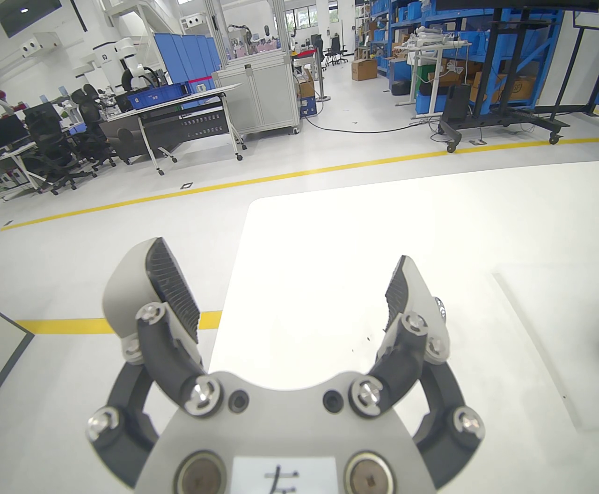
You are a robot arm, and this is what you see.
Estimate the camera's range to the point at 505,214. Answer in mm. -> 378 millimetres
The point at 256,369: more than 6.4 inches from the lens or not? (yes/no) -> Yes
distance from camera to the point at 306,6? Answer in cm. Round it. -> 534 centimetres
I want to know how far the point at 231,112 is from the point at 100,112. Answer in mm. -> 2223 millimetres
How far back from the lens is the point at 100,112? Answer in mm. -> 3234 millimetres
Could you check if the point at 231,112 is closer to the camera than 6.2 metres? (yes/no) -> Yes
